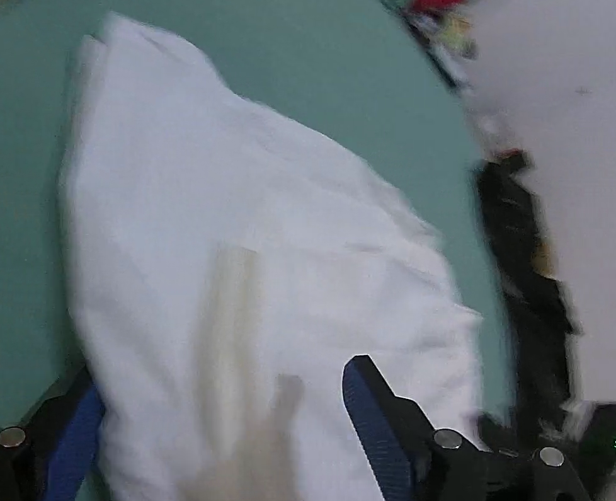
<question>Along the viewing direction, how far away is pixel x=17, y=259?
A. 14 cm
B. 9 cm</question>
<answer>B</answer>
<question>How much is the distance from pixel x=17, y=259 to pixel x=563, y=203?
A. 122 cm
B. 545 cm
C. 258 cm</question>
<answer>C</answer>
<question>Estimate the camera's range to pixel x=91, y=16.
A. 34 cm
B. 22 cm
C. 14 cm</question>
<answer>C</answer>
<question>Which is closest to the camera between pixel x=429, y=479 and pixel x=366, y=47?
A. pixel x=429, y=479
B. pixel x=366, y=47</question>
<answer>A</answer>
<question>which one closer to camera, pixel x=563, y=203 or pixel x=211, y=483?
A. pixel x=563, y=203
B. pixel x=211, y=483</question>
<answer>B</answer>
